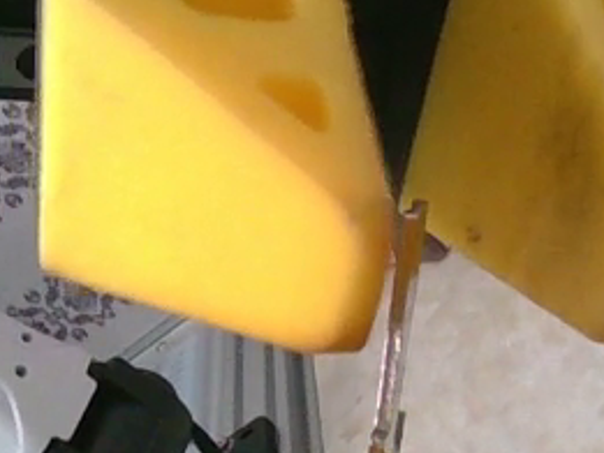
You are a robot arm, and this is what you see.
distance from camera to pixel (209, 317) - 8.1 centimeters
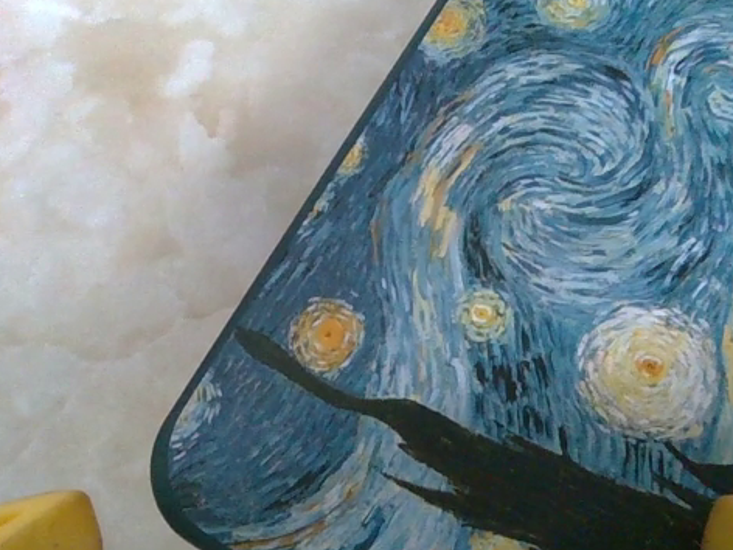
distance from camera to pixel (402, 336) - 10.8 centimeters
